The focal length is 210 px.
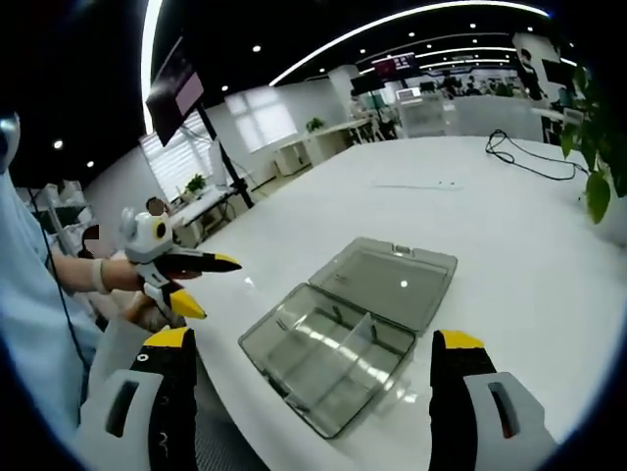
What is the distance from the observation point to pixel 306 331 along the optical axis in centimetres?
25.0

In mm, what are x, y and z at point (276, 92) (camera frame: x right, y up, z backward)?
(-981, 3883, -4401)

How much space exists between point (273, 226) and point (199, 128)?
4730 millimetres

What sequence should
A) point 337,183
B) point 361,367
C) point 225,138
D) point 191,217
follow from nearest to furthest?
point 361,367 < point 337,183 < point 191,217 < point 225,138

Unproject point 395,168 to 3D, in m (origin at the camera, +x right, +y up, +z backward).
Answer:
(0.267, 0.237, -0.617)

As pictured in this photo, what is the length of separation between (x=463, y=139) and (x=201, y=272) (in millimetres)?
1036

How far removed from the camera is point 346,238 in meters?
0.39

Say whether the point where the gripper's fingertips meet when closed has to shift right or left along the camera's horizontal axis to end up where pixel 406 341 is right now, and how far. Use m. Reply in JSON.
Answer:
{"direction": "right", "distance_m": 0.083}

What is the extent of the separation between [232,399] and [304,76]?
21.251 feet

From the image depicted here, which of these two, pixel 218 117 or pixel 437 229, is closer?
pixel 437 229

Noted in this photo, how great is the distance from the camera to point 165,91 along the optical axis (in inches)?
24.31

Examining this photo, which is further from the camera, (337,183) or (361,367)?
(337,183)

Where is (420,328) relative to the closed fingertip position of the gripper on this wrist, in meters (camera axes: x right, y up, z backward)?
(0.092, -0.018, -0.032)

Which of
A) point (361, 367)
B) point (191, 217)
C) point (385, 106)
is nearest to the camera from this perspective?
point (361, 367)

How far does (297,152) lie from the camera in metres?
4.58

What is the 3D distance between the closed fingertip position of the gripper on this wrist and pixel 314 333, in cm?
13.0

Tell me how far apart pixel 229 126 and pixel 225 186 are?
436.2 centimetres

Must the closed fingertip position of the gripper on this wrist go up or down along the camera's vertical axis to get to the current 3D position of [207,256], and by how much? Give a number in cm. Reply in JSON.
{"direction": "up", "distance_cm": 3.5}

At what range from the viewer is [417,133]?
160.8 centimetres

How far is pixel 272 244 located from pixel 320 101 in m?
6.16

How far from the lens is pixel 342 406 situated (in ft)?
0.50

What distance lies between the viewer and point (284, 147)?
439.6 centimetres

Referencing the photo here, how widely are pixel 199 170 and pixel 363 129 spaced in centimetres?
360.8

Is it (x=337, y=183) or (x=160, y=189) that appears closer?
(x=337, y=183)

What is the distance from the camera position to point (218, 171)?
0.84m

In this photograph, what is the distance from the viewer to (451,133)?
4.875 ft

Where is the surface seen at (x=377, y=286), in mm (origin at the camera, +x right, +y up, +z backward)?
(77, -55, -238)
